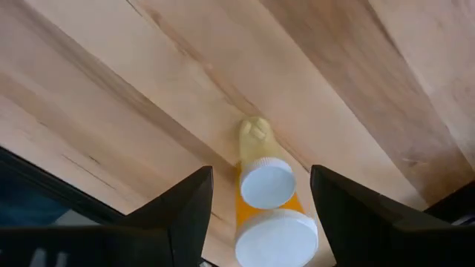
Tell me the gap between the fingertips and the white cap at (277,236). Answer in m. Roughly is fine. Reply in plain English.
0.03 m from the fingertips.
